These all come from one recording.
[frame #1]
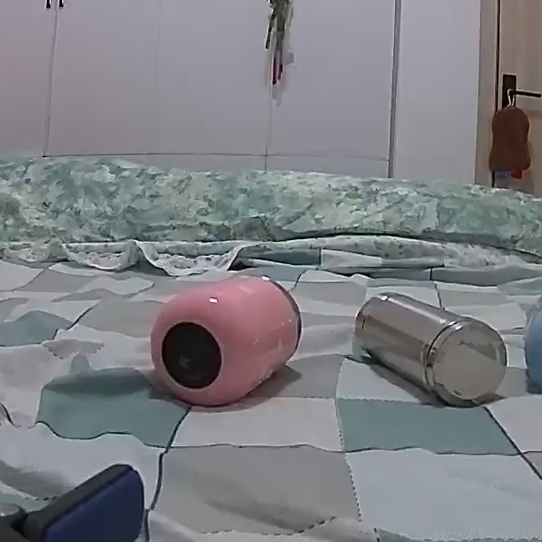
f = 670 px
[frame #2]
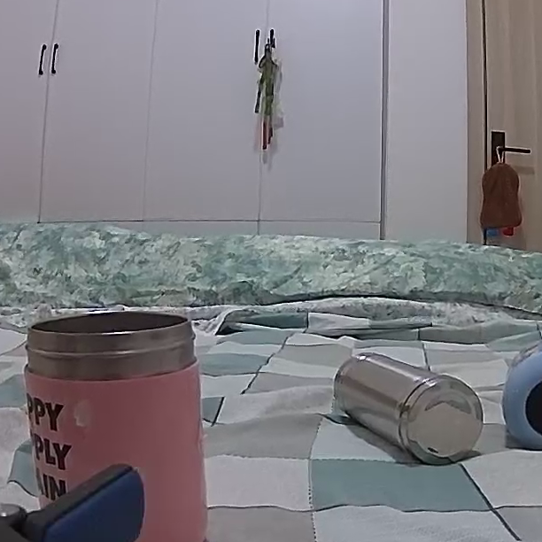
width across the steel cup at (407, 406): 6 cm
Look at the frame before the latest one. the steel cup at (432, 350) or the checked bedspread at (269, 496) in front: the checked bedspread
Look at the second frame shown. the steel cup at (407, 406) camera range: 45 cm
